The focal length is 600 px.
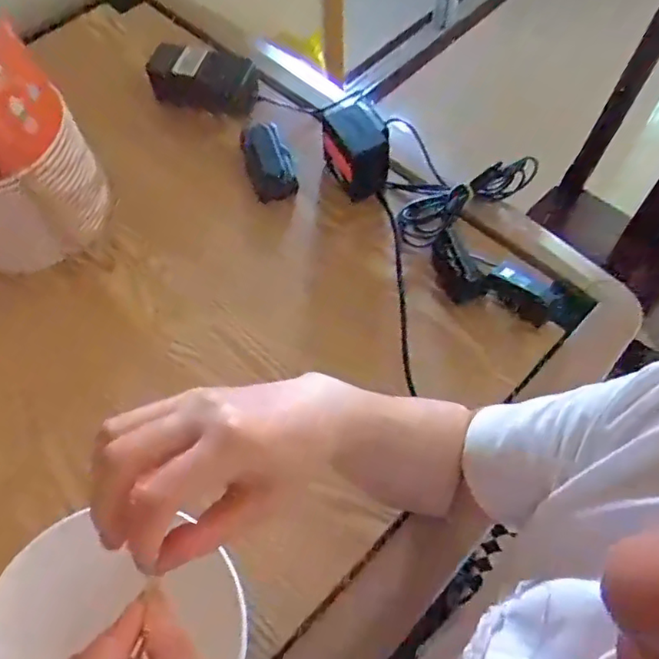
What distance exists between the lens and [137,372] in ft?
1.88

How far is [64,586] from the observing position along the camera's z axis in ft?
1.24

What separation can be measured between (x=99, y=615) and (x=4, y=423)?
0.26 metres

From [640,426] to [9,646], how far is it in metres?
0.38

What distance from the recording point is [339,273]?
641 mm

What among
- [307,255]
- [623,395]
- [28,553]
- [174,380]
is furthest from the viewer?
[307,255]

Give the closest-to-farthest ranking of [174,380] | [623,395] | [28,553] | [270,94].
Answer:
[623,395]
[28,553]
[174,380]
[270,94]

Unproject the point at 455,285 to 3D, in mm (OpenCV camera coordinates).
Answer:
(127, -45, 608)

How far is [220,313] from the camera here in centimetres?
61.3

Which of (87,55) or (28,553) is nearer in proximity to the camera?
(28,553)

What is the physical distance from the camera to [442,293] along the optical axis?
61.1 centimetres

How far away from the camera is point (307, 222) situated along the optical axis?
0.68 meters

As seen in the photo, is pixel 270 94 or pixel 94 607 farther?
pixel 270 94

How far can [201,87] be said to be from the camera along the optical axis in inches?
28.48

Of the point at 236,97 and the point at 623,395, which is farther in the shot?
the point at 236,97

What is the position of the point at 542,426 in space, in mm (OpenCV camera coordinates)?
(135, 62, 380)

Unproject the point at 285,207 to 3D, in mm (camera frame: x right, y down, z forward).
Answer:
(-50, -139, 685)

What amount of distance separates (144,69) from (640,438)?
686mm

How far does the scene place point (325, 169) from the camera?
678 mm

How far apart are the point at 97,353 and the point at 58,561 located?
0.23m

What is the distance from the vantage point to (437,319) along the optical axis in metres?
0.61

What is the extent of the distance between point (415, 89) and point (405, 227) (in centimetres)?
13.8

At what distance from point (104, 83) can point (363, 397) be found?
607 mm
